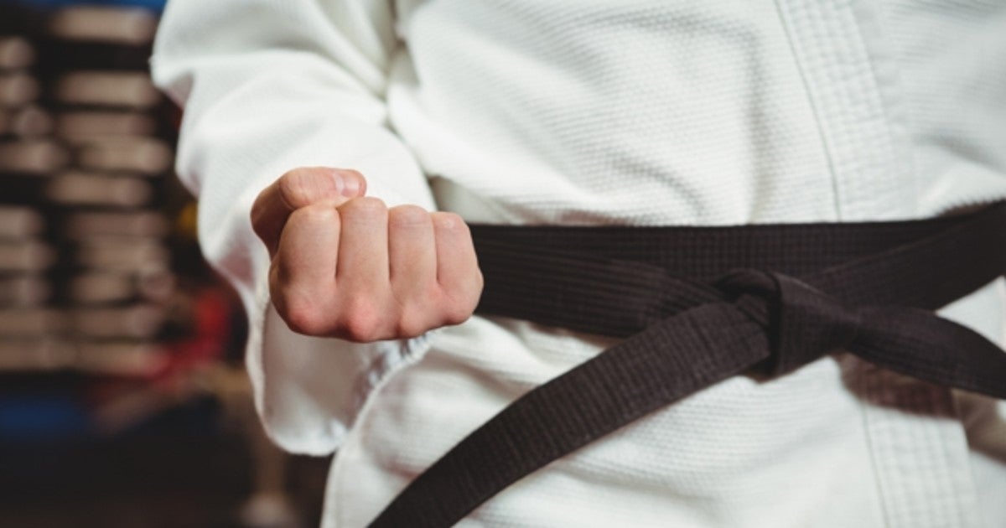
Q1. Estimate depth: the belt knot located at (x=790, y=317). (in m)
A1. The camera is 0.452 m from the belt knot located at (x=790, y=317).

